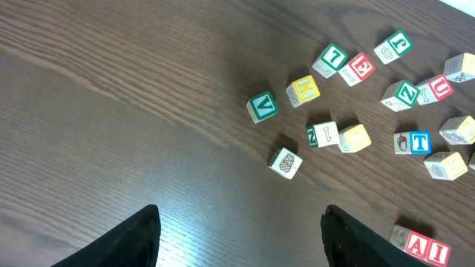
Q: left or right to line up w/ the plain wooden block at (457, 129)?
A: Right, I think.
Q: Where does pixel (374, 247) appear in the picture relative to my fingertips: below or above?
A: In the picture, pixel (374, 247) is below the fingertips.
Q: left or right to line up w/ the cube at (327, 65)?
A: Right, I think.
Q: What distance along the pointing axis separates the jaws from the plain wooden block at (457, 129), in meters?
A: 0.232 m forward.
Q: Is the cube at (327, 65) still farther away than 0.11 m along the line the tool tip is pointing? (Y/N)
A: Y
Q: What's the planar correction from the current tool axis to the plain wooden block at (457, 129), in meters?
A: You'd move 0.304 m right and 0.069 m down.
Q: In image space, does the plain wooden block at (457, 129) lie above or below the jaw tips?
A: In the camera image, the plain wooden block at (457, 129) is above the jaw tips.
